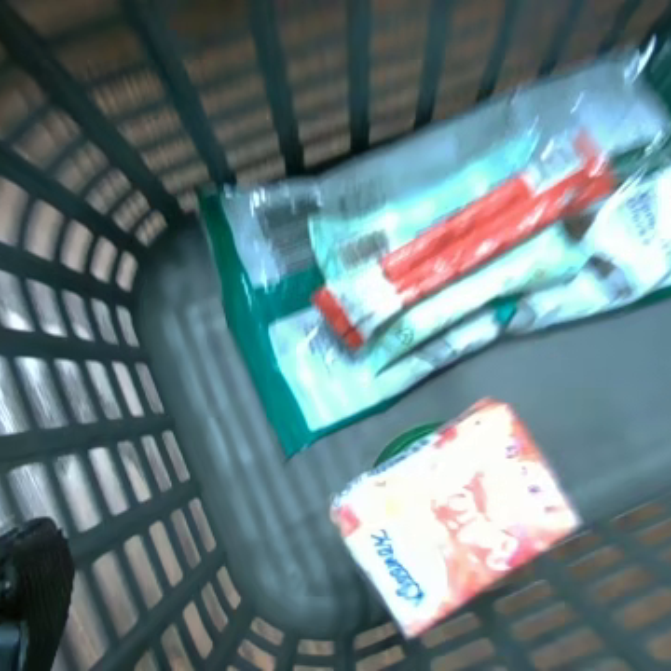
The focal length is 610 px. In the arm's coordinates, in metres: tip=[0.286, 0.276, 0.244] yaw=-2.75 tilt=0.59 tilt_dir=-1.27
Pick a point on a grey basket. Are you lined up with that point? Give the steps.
Grey basket: at (19, 379)
Where the gripper would land: (364, 479)
Error right in the picture ≈ -0.113 m
Error up in the picture ≈ 0.031 m
Picture right, in the arm's axes = (cos(yaw), sin(yaw)) = (cos(-2.75), sin(-2.75)) = (-0.924, -0.382)
Picture up, in the arm's axes = (-sin(yaw), cos(yaw)) = (0.382, -0.924)
Move = error right × picture right + error up × picture up = -0.113 × (-0.924, -0.382) + 0.031 × (0.382, -0.924) = (0.116, 0.015) m
Target = tip + move = (0.286, 0.276) + (0.116, 0.015) = (0.402, 0.291) m
Distance to move = √(0.116² + 0.015²) = 0.117 m
Lined up (within 0.02 m)? 0.117 ≥ 0.02, so no
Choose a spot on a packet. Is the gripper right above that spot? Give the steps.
Packet: at (453, 513)
Where the gripper would land: (364, 479)
Error right in the picture ≈ 0.030 m
Error up in the picture ≈ -0.011 m
Picture right, in the arm's axes = (cos(yaw), sin(yaw)) = (cos(-2.75), sin(-2.75)) = (-0.924, -0.382)
Picture up, in the arm's axes = (-sin(yaw), cos(yaw)) = (0.382, -0.924)
Move = error right × picture right + error up × picture up = 0.030 × (-0.924, -0.382) + (-0.011) × (0.382, -0.924) = (-0.032, -0.001) m
Target = tip + move = (0.286, 0.276) + (-0.032, -0.001) = (0.254, 0.275) m
Distance to move = √((-0.032)² + (-0.001)²) = 0.032 m
Lined up (within 0.02 m)? 0.032 ≥ 0.02, so no
